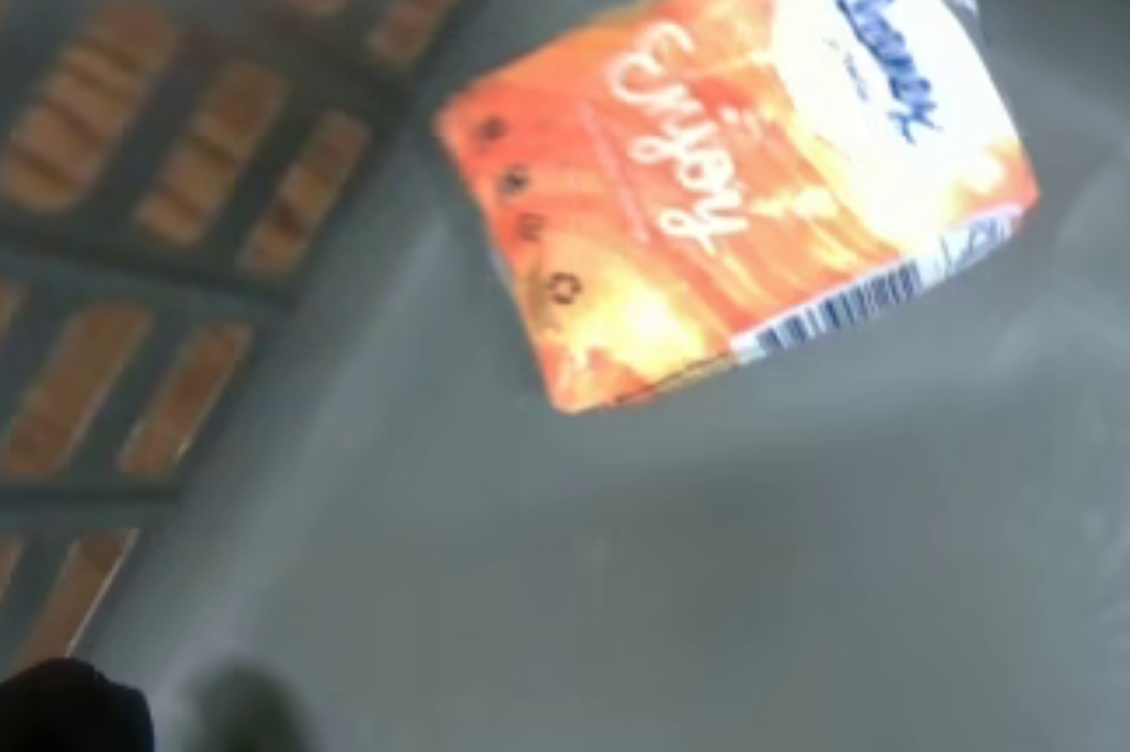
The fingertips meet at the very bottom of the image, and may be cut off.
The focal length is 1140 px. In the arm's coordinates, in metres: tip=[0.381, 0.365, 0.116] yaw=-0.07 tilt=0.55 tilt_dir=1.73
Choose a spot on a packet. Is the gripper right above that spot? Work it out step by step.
Packet: at (739, 162)
Where the gripper would land: (758, 578)
Gap right in the picture ≈ -0.001 m
Gap up in the picture ≈ 0.061 m
Picture right, in the arm's axes = (cos(yaw), sin(yaw)) = (cos(-0.07), sin(-0.07)) = (0.998, -0.070)
Picture up, in the arm's axes = (-sin(yaw), cos(yaw)) = (0.070, 0.998)
Move = gap right × picture right + gap up × picture up = -0.001 × (0.998, -0.070) + 0.061 × (0.070, 0.998) = (0.003, 0.061) m
Goal = tip + move = (0.381, 0.365) + (0.003, 0.061) = (0.384, 0.426) m
Length of the move = √(0.003² + 0.061²) = 0.061 m
Lined up (within 0.02 m)? 0.061 ≥ 0.02, so no
